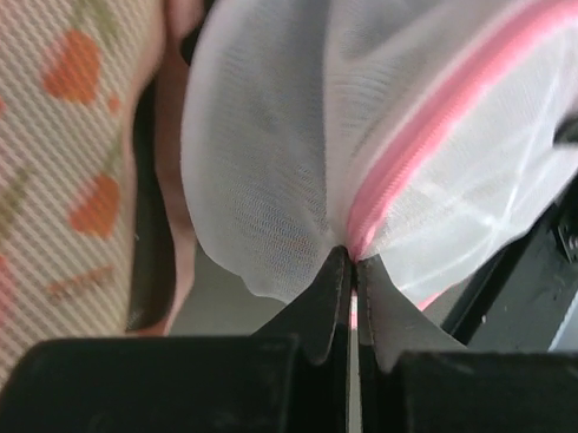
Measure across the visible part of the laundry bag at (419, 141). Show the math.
Real size: about 16.4 cm
Endpoints: (190, 77), (566, 183)
Size in pixels = sqrt((566 - 190)^2 + (183 - 77)^2) = 391 px
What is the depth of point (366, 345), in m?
0.074
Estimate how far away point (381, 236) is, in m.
0.135
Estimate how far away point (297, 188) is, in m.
0.161
